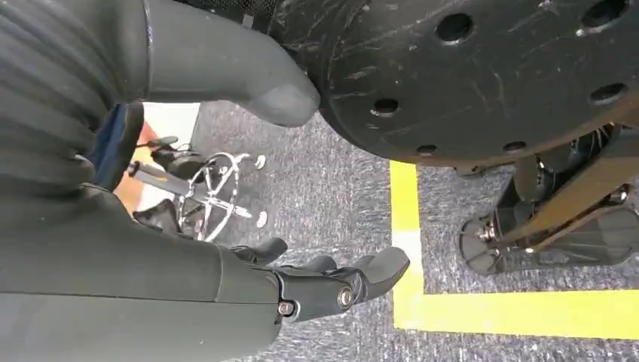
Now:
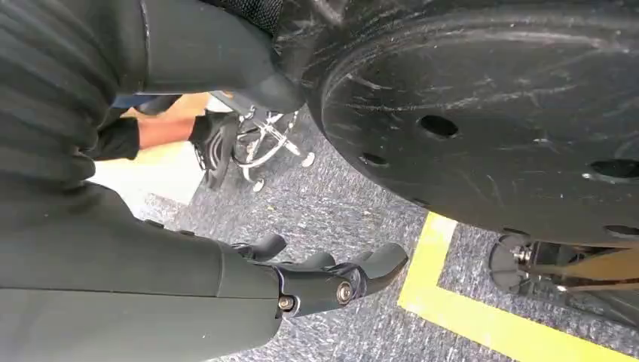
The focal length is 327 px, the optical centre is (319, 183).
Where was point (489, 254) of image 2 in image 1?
[458, 246]
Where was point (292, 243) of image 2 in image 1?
hidden
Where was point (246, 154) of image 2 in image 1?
[195, 234]
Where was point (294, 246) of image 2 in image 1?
hidden
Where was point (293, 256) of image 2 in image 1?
hidden
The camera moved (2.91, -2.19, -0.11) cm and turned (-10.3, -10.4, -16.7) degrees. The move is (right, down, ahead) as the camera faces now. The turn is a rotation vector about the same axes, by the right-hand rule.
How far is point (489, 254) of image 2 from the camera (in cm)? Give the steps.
Same point in image 1: (458, 246)
Lens distortion: small
Corrected for the turn = (458, 246) rotated by (10.3, 10.4, 16.7) degrees = (510, 239)
Parallax in x = 510 - 489 = 21 px
Pixels from centre = 510 - 319 = 191 px
Depth = (focal length * move right - pixels from centre * move ahead) / parallax = (327 * 2.91 - 191 * (-0.11)) / 21 = (951.57 - (-21.01)) / 21 = 972.58 / 21 = 46.3 cm
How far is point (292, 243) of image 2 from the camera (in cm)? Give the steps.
Same point in image 1: hidden, so can't triangulate
Estimated depth ~ 70.7 cm
